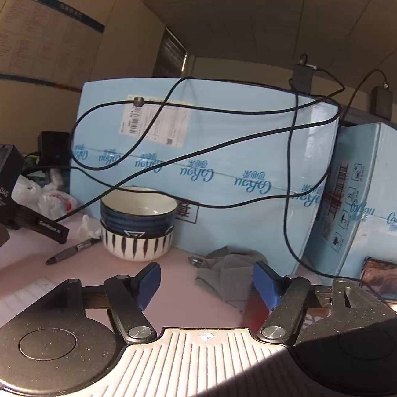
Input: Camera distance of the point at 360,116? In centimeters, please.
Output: 30.2 centimeters
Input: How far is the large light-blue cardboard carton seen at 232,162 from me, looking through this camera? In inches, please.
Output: 12.8 inches
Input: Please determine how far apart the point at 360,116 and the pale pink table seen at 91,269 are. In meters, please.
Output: 0.479 meters
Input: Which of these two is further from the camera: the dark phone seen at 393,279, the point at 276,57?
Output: The point at 276,57
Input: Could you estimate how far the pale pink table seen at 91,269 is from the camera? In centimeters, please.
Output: 26.5 centimeters
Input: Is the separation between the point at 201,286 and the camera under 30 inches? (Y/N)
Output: Y
